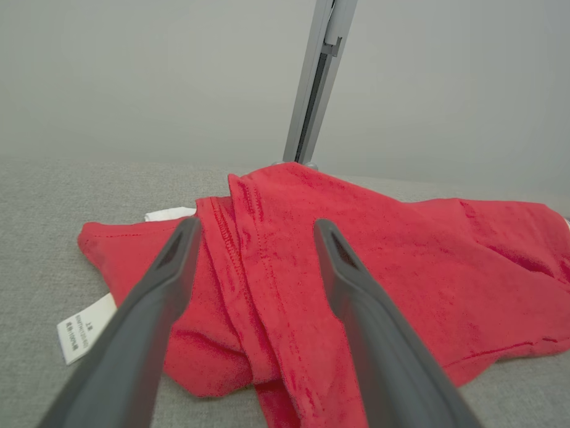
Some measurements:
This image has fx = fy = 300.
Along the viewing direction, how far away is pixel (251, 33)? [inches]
20.6

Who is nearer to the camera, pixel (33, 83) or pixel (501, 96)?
pixel (33, 83)

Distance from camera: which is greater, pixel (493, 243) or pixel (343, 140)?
pixel (343, 140)

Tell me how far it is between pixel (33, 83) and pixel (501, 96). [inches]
37.8

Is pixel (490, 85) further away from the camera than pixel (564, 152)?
No.

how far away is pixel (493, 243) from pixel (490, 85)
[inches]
23.6

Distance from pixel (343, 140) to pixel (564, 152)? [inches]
25.5

